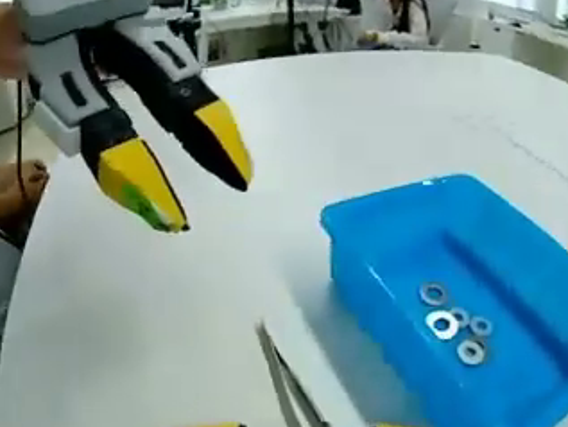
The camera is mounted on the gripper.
Pixel x=346, y=142 sits 42.5 centimeters from the camera.
In this photo, of pixel x=275, y=259 and pixel x=262, y=162, the more distant one is pixel x=262, y=162.
Measured from the camera, pixel x=542, y=217 is 29.4 centimeters away.
Comparing how far pixel x=217, y=395 and pixel x=169, y=287 are from the camera, the farther is pixel x=169, y=287.
The scene depth at pixel x=165, y=219 is 15.8 centimeters.
In the real scene, pixel x=169, y=287 and pixel x=217, y=395 are separated by 9.2 centimeters, point to point.
Pixel x=165, y=219 and pixel x=542, y=217 sit about 31.9 centimeters from each other.
